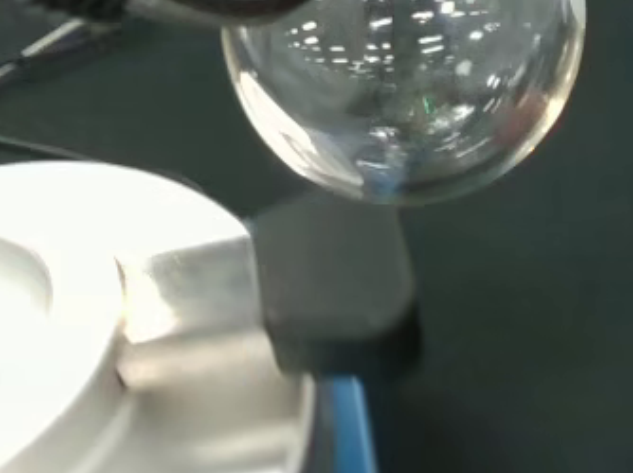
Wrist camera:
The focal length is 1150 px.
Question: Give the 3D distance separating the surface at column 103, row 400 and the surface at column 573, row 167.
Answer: 231 millimeters

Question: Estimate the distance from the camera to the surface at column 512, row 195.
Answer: Estimated at 399 millimeters.

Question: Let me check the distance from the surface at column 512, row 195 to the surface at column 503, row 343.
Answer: I'd say 63 millimeters.

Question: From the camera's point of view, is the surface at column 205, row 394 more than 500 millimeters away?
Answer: No.

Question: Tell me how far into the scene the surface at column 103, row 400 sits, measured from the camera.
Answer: I'd say 221 millimeters.

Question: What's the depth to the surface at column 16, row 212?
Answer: Depth: 246 millimeters.

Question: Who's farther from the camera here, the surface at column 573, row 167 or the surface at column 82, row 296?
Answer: The surface at column 573, row 167, I'd say.

